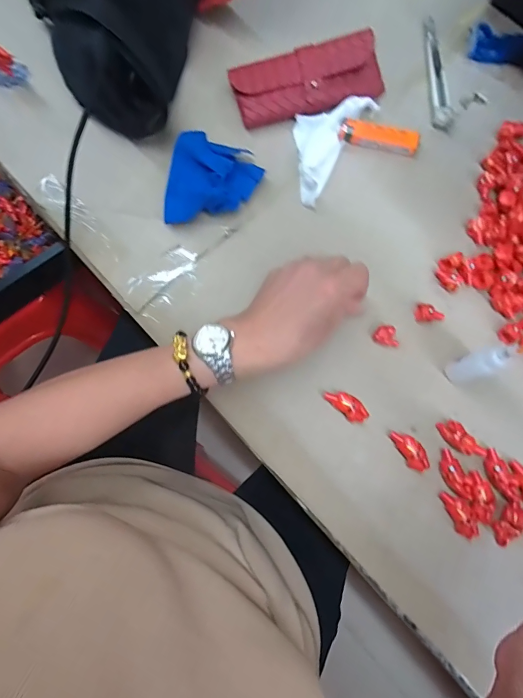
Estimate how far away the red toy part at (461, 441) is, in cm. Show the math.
Endpoints: (446, 420), (483, 457)
Actual size ≈ 4.6 cm
Apparent size = sqrt((483 - 446)^2 + (457 - 420)^2) = 52 px
Focal length ≈ 380 px
Depth = focal length * actual size / apparent size = 380 * 4.6 / 52 = 33.6 cm
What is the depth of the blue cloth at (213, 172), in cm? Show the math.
Endpoints: (168, 176), (264, 176)
Actual size ≈ 9.7 cm
Apparent size = 264 - 168 = 96 px
Depth = focal length * actual size / apparent size = 380 * 9.7 / 96 = 38.4 cm
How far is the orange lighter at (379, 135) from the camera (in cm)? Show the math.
Endpoints: (339, 128), (419, 143)
Actual size ≈ 8.5 cm
Apparent size = sqrt((419 - 339)^2 + (143 - 128)^2) = 81 px
Depth = focal length * actual size / apparent size = 380 * 8.5 / 81 = 39.9 cm
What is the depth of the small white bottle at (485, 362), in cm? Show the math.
Endpoints: (443, 371), (517, 353)
Actual size ≈ 6.3 cm
Apparent size = sqrt((517 - 443)^2 + (371 - 353)^2) = 76 px
Depth = focal length * actual size / apparent size = 380 * 6.3 / 76 = 31.5 cm
